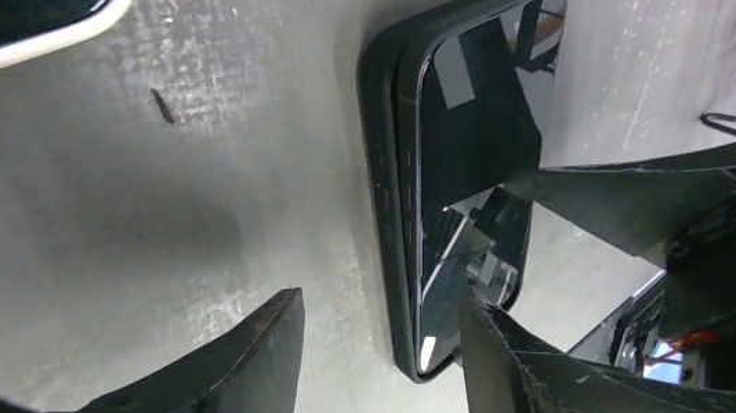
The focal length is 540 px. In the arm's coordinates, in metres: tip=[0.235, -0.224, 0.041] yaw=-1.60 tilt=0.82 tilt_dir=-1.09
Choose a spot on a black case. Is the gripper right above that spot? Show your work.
Black case: at (380, 178)
Spot straight below the gripper: (312, 259)
Gap right in the image ≈ 0.021 m
Gap up in the image ≈ 0.024 m
Image right, in the arm's axes = (cos(yaw), sin(yaw)) = (cos(-1.60), sin(-1.60)) = (-0.029, -1.000)
Image up, in the arm's axes = (-sin(yaw), cos(yaw)) = (1.000, -0.029)
Move = gap right × image right + gap up × image up = 0.021 × (-0.029, -1.000) + 0.024 × (1.000, -0.029) = (0.023, -0.022) m
New position = tip + move = (0.235, -0.224) + (0.023, -0.022) = (0.258, -0.246) m
Length of the move = √(0.023² + (-0.022)²) = 0.032 m
Lined up (within 0.02 m)? 0.032 ≥ 0.02, so no
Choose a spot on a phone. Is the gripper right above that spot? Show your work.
Phone: at (479, 136)
Spot straight below the gripper: (312, 259)
Gap right in the image ≈ 0.056 m
Gap up in the image ≈ 0.032 m
Image right, in the arm's axes = (cos(yaw), sin(yaw)) = (cos(-1.60), sin(-1.60)) = (-0.029, -1.000)
Image up, in the arm's axes = (-sin(yaw), cos(yaw)) = (1.000, -0.029)
Move = gap right × image right + gap up × image up = 0.056 × (-0.029, -1.000) + 0.032 × (1.000, -0.029) = (0.030, -0.057) m
New position = tip + move = (0.235, -0.224) + (0.030, -0.057) = (0.265, -0.281) m
Length of the move = √(0.030² + (-0.057)²) = 0.064 m
Lined up (within 0.02 m)? 0.064 ≥ 0.02, so no
